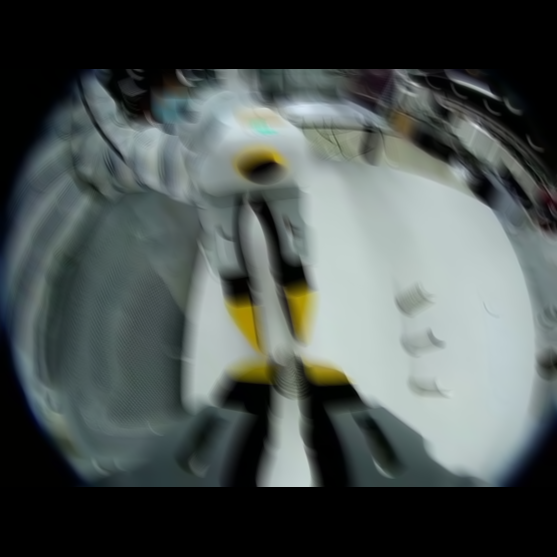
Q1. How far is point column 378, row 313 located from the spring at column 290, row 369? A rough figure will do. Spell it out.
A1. seven inches

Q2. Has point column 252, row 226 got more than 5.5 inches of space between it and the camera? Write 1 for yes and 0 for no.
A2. 1

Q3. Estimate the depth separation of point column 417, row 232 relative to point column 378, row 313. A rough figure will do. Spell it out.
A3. three inches

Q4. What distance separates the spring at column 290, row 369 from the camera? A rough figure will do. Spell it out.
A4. four inches

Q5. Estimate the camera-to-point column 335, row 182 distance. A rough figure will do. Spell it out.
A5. fifteen inches

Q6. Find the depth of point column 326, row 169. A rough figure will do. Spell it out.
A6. sixteen inches

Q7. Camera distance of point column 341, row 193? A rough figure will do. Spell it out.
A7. fourteen inches

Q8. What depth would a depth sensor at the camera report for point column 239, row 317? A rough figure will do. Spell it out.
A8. five inches

